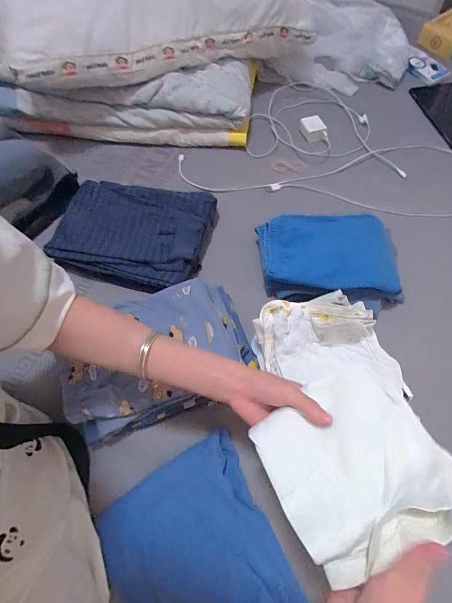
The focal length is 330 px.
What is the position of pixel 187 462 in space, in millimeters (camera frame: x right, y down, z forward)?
(-50, 220, 459)

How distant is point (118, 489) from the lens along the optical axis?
0.469 m

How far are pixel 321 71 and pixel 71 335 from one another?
3.075 feet

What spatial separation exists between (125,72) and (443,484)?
2.808ft

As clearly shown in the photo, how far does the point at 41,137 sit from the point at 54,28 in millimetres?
220

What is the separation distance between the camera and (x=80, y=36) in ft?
2.458

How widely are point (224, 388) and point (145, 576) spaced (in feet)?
0.868

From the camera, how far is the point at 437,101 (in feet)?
2.865

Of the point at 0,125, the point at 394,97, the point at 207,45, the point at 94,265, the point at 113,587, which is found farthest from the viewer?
the point at 394,97

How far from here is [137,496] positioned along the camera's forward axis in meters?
0.452

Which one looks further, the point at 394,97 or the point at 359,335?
the point at 394,97

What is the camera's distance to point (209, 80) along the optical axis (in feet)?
2.378

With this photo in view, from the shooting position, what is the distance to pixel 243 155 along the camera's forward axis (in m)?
0.773

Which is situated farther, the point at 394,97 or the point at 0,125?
the point at 394,97

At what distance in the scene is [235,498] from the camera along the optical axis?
442mm

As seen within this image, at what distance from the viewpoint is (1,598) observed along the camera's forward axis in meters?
0.348

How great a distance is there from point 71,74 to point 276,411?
27.76 inches

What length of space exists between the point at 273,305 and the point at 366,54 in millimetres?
946

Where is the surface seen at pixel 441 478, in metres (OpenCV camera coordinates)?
(0.209, 0.170, 0.293)

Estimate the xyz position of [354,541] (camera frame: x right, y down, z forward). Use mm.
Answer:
(110, 203, 265)

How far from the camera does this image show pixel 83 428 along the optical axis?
49.3cm

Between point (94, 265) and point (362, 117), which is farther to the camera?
point (362, 117)

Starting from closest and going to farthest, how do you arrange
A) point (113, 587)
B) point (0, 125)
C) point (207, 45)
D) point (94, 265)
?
point (113, 587) < point (94, 265) < point (207, 45) < point (0, 125)
